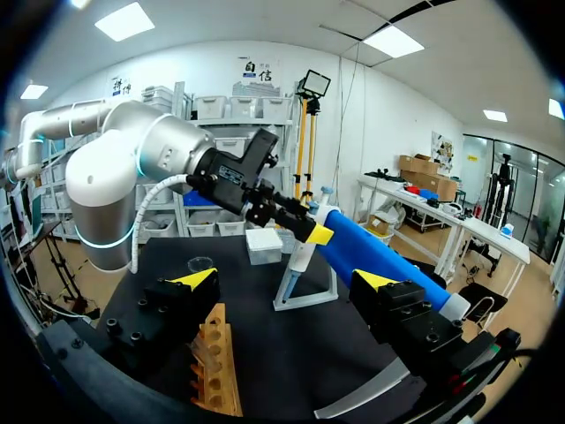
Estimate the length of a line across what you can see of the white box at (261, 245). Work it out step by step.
Real span ~ 10.6 cm
Endpoints: (247, 247), (282, 244)
Span in the image = sqrt((282 - 247)**2 + (247 - 244)**2) = 35 px
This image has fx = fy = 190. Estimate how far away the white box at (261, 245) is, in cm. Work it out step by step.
Distance = focal length * real span / span in the image = 190 * 10.6 / 35 = 57.5 cm
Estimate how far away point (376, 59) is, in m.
1.88
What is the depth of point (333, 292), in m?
0.42
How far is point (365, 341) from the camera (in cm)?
29.2
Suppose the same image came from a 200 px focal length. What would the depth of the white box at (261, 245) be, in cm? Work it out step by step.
Distance = focal length * real span / span in the image = 200 * 10.6 / 35 = 60.6 cm
